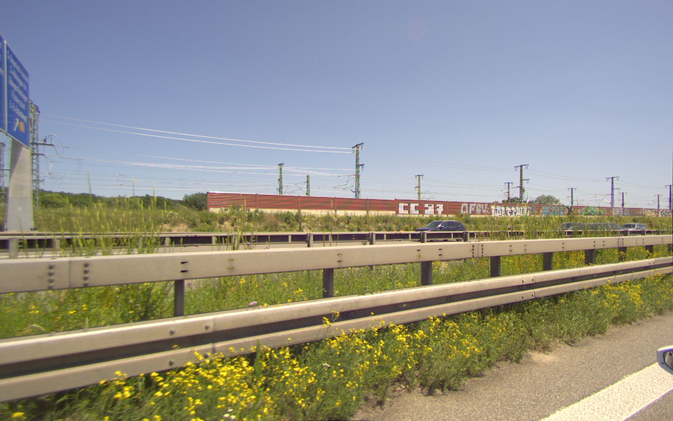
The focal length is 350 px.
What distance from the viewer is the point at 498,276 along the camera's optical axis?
409 cm

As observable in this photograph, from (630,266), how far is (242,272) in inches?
275

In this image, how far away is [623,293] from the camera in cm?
501

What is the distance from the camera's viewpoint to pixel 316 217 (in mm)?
38417

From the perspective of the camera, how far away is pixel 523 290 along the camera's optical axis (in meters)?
4.40

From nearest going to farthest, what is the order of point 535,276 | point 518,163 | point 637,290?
point 535,276 → point 637,290 → point 518,163

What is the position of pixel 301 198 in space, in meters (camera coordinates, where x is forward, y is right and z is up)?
(39.98, -4.29, 1.69)

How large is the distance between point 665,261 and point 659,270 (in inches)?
11.6

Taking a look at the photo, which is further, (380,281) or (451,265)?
(451,265)

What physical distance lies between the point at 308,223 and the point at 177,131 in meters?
20.2

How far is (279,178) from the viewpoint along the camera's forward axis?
74849 millimetres

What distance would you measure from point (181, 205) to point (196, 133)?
14.1 meters

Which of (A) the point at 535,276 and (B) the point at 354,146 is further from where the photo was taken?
(B) the point at 354,146

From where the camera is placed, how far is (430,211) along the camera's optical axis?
50.9 meters

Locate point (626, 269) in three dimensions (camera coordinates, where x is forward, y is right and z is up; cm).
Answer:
(602, 502, -95)

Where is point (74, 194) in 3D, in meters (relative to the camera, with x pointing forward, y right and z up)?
(3.91, -3.00, 0.20)

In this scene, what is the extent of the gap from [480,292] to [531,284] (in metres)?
1.05

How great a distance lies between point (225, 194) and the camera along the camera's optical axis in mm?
35037

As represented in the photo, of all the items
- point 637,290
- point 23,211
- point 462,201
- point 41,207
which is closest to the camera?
point 637,290

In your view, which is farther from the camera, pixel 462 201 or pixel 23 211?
pixel 462 201

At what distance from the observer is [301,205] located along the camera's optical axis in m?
39.8

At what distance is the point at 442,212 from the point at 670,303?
47739 mm

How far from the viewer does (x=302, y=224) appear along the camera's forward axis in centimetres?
3609
